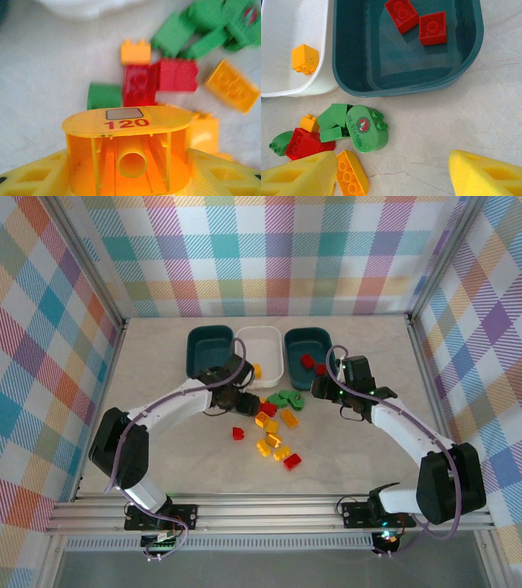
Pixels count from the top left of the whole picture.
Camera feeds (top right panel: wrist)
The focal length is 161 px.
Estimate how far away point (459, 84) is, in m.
0.197
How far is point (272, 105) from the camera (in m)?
0.337
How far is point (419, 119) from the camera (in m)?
0.209
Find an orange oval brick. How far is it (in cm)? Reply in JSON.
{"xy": [351, 178], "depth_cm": 20.8}
